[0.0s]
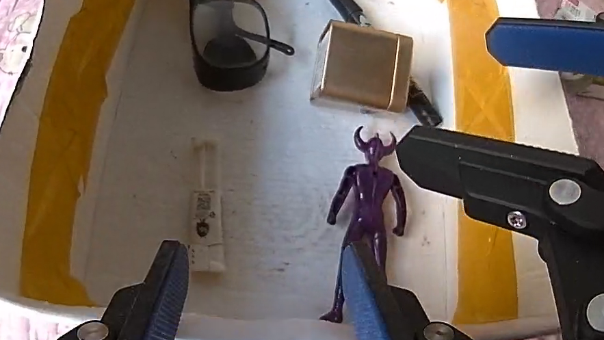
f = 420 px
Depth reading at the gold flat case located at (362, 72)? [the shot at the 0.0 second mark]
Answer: 231 mm.
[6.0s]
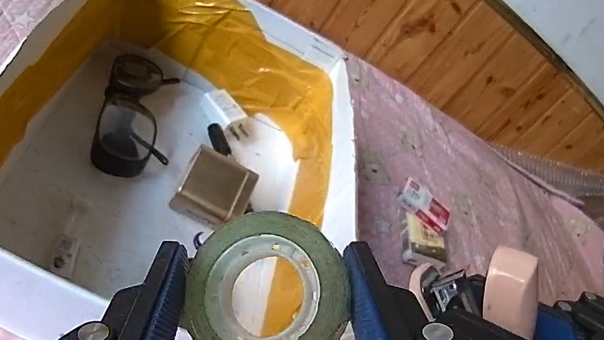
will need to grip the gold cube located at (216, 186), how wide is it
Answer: 52 mm.
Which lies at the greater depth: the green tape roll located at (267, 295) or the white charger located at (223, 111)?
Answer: The white charger.
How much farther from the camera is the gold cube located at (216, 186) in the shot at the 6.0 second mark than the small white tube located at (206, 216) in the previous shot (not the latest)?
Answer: 83 mm.
